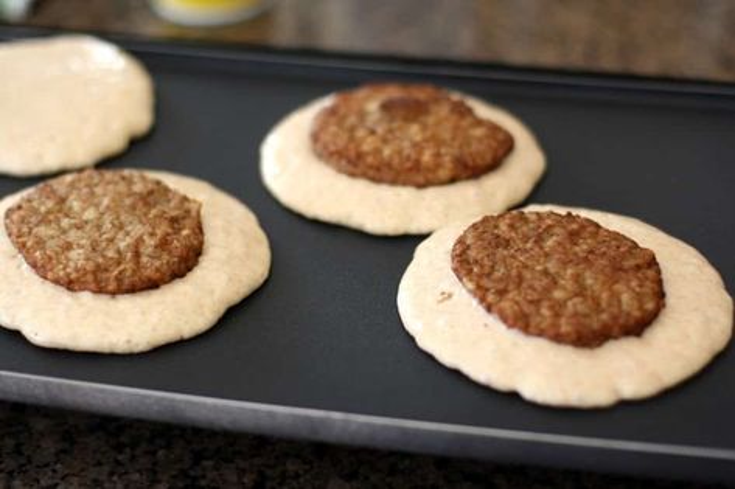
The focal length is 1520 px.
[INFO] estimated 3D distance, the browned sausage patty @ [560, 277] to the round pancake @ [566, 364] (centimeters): 3.9
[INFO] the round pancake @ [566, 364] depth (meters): 0.515
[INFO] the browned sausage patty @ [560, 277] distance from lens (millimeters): 542
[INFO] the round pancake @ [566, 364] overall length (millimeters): 113
